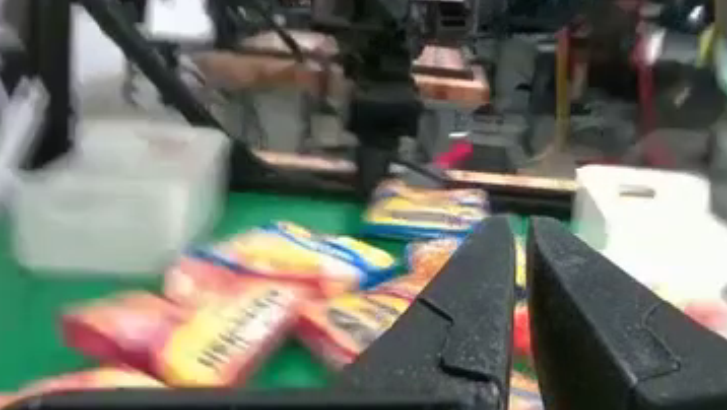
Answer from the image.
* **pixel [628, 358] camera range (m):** 0.061
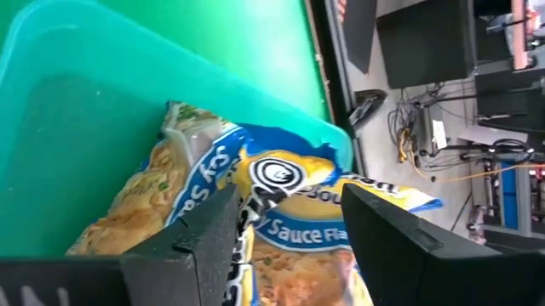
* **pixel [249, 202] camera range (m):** 0.106
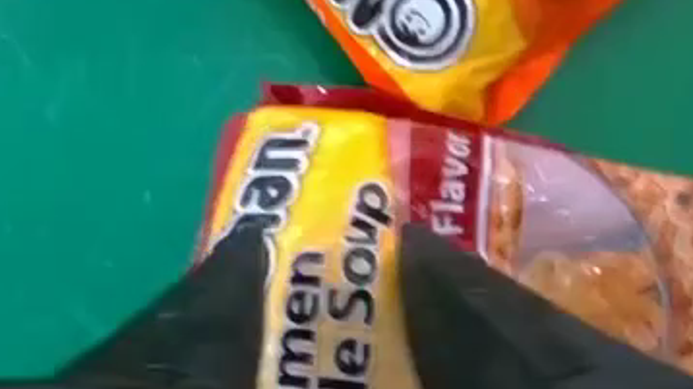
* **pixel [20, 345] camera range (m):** 0.148
